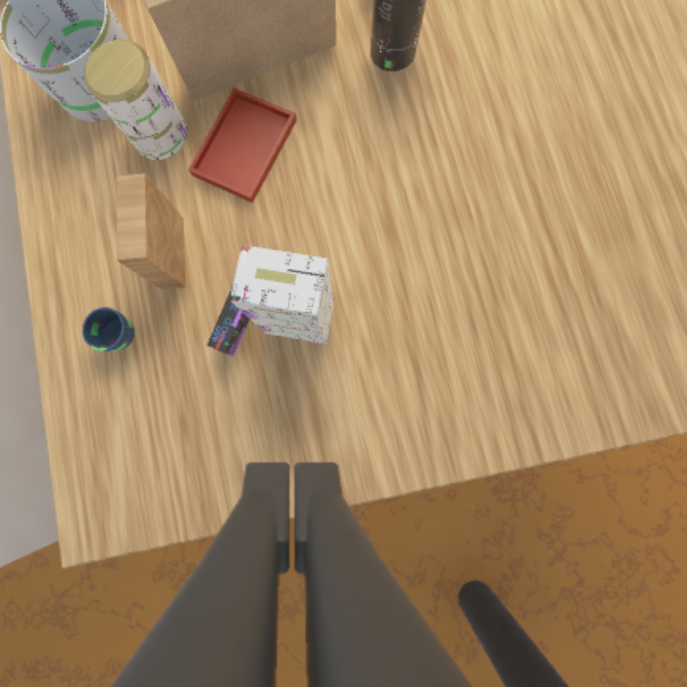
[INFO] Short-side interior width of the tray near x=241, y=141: 3 inches
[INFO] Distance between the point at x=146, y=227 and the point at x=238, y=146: 7 inches
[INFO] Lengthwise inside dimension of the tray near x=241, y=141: 4 inches
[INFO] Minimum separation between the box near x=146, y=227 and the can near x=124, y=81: 3 inches
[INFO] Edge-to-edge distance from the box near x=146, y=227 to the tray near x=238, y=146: 2 inches
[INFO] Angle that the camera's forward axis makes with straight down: 7 deg
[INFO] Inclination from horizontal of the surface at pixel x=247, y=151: 0 deg
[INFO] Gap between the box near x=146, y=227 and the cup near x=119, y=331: 2 inches
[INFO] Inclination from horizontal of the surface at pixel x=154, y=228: 90 deg
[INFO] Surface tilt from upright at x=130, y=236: 90 deg
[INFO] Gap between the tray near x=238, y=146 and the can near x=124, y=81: 1 inch
